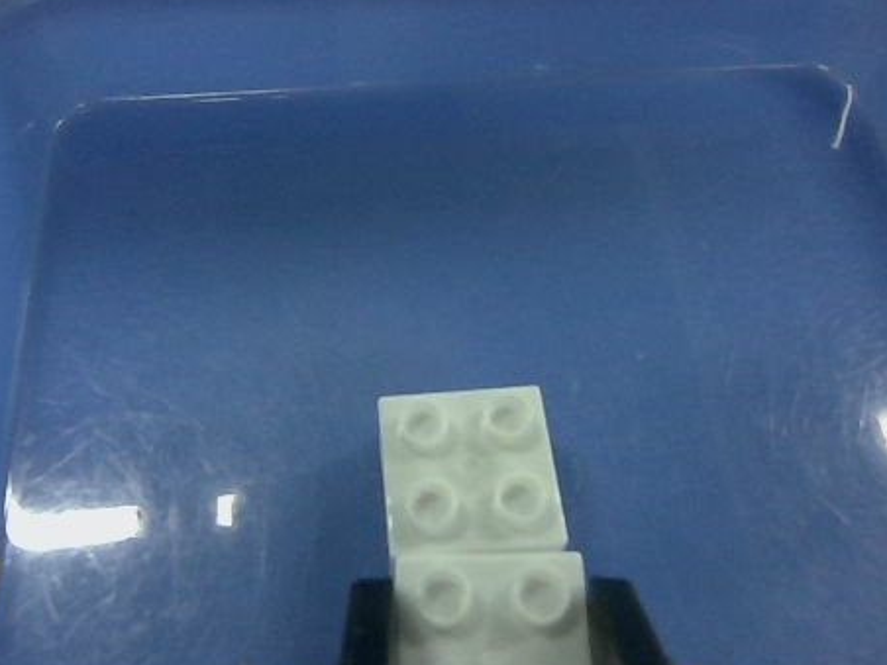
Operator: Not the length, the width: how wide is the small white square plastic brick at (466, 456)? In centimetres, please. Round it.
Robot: 3 cm or so.
